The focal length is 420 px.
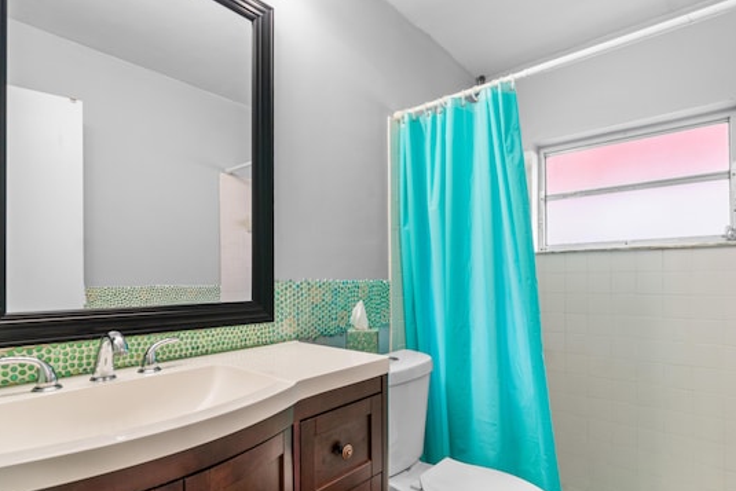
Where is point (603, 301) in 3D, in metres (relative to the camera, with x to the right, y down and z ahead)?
(1.19, 0.29, 2.15)

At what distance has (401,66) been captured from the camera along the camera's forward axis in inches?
79.9

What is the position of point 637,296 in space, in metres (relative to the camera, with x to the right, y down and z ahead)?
(1.30, 0.25, 2.05)

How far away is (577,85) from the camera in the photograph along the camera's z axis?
2.30 m

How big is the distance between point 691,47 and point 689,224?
31.9 inches

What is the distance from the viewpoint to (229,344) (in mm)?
1266

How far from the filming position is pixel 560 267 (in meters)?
2.29

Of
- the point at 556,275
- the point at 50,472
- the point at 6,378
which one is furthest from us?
the point at 556,275

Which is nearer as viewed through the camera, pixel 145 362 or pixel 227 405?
pixel 227 405

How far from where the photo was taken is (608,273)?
214cm

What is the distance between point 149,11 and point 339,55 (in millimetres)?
721

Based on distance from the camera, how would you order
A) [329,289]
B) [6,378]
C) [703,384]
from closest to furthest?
[6,378] < [329,289] < [703,384]

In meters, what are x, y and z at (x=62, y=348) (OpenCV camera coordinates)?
(-0.69, 0.23, 0.95)

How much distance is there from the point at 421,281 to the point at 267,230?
75cm

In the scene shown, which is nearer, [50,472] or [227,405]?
[50,472]

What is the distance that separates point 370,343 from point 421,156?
87cm

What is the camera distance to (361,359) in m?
1.13

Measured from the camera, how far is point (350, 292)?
66.4 inches

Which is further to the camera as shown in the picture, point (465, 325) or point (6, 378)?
point (465, 325)

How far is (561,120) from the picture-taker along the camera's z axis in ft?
7.71

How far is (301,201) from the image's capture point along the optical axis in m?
1.53

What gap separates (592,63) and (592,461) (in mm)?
2052

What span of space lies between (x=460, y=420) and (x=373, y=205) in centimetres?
97
